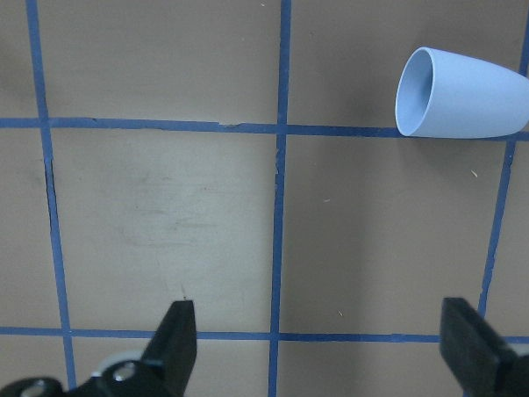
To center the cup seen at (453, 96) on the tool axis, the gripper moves 0.12 metres right and 0.09 metres up.
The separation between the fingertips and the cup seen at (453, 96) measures 0.25 metres.
